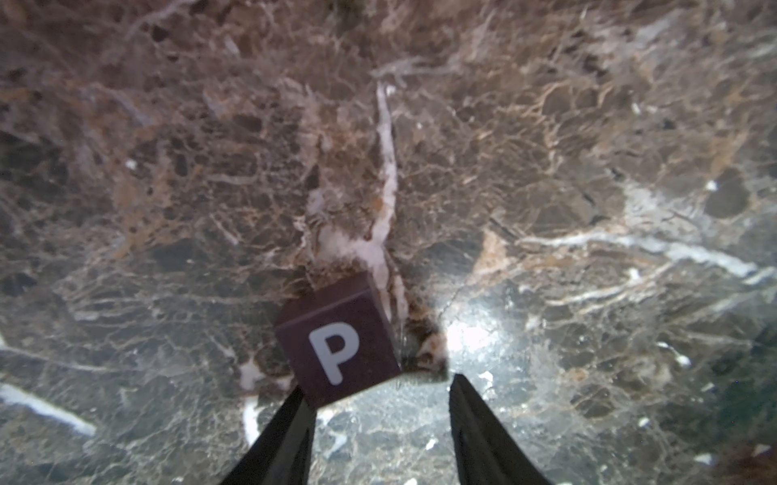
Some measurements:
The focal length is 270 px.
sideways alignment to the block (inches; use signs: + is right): -0.6
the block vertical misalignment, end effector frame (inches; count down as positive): -1.2
